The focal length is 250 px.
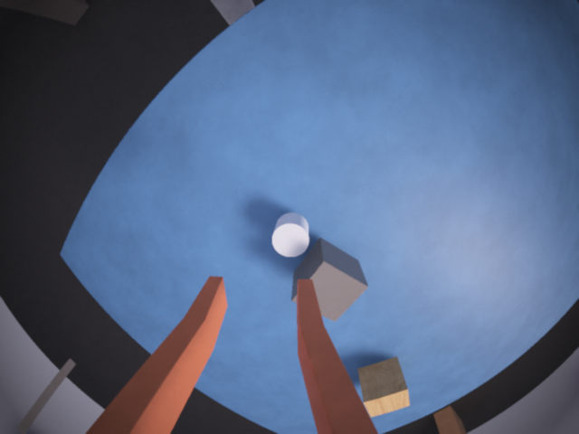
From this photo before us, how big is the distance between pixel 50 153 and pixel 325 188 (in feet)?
5.530

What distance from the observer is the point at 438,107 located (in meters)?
0.178

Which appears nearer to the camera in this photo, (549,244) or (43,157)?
(549,244)

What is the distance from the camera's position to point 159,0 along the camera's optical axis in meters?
0.687

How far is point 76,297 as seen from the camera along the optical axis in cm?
130.2

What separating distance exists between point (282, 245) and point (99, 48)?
1.398 metres

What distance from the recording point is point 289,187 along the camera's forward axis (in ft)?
0.695

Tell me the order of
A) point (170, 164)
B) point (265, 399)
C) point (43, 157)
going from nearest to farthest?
1. point (170, 164)
2. point (265, 399)
3. point (43, 157)

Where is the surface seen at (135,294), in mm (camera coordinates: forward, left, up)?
(268, 203, -102)

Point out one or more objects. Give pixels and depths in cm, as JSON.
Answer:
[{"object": "cylinder", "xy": [290, 235], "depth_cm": 19.6}, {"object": "cube", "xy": [384, 387], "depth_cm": 24.2}, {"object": "block", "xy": [331, 278], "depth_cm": 18.7}]

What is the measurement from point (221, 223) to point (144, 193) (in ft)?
0.295

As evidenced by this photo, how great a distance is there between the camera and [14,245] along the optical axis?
1.239 meters

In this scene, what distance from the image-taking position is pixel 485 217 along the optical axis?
208mm

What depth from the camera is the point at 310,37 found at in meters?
0.168

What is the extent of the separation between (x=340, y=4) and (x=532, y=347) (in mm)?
2930

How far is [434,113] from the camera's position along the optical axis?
18.0 cm

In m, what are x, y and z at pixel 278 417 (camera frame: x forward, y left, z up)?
(0.351, 0.021, -0.372)

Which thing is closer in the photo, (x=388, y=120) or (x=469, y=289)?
(x=388, y=120)
